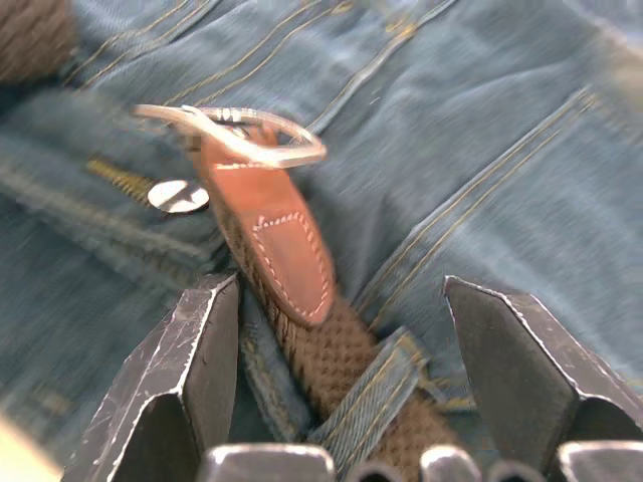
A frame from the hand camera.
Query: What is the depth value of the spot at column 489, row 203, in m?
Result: It's about 0.157 m away.
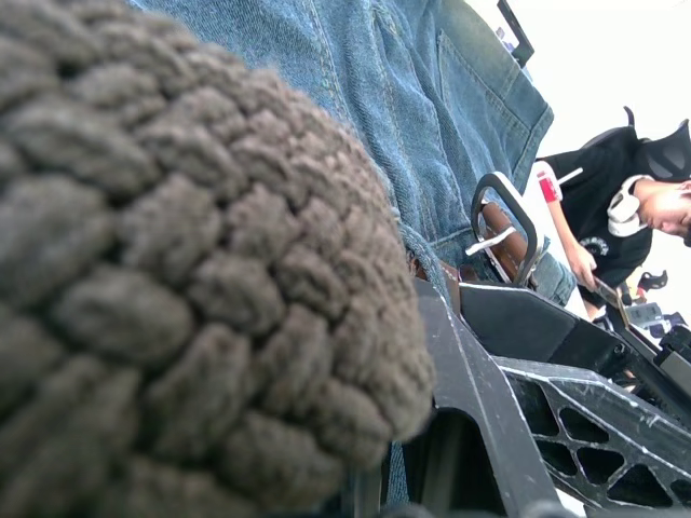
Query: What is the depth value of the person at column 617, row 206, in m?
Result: It's about 1.194 m away.
